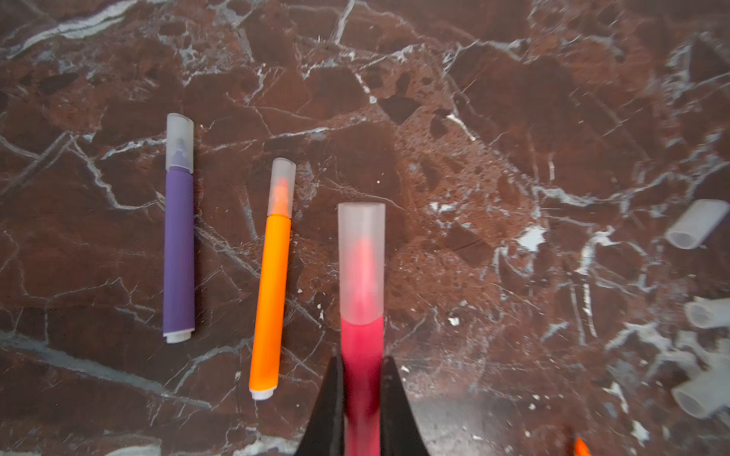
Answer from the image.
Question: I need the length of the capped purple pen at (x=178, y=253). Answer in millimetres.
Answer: 137 millimetres

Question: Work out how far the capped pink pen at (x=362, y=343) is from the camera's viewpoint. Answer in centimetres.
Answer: 8.4 centimetres

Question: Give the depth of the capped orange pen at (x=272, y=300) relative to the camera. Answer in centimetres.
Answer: 15.2 centimetres

